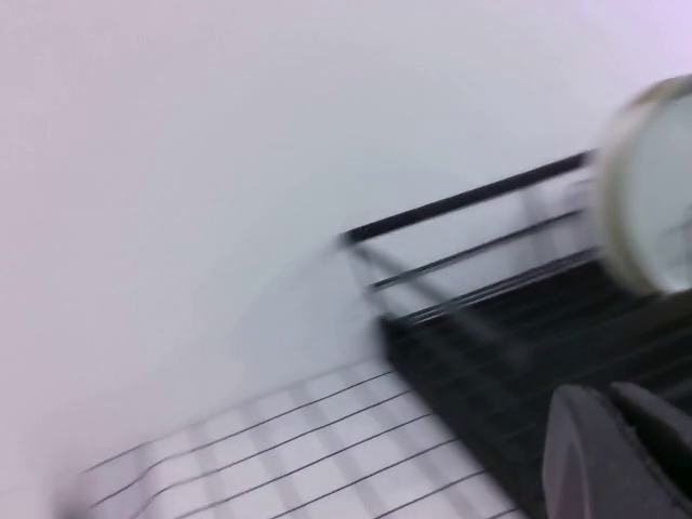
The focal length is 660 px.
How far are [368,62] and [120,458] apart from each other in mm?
388

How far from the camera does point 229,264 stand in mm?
560

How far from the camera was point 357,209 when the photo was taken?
0.585m

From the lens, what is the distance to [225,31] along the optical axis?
518mm

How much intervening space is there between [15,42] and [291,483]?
1.215ft

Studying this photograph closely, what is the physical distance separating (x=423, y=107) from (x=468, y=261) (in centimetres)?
15.5

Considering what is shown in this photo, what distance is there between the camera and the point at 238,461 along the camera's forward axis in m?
0.502

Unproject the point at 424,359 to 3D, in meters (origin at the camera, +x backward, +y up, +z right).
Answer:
(-0.560, -0.080, 0.064)

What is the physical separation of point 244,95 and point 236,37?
44 mm

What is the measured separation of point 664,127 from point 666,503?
1.533 ft

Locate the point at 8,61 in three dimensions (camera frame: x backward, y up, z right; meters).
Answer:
(-0.474, 0.147, -0.244)

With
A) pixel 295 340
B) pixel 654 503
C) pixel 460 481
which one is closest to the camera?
pixel 654 503

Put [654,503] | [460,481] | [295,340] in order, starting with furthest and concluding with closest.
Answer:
[295,340]
[460,481]
[654,503]

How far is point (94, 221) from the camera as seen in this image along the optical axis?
51.7cm

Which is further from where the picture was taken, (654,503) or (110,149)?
(110,149)

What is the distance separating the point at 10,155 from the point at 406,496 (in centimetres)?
37.3

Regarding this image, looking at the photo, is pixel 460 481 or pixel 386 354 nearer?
pixel 460 481

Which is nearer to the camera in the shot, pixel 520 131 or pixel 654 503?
pixel 654 503

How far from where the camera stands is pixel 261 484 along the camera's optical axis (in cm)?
46.9

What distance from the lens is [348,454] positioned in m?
0.482

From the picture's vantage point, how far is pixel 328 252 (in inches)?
23.07

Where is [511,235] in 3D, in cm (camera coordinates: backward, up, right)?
(-64.2, 3.0, 15.9)

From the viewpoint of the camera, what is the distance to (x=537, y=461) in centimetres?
40.9
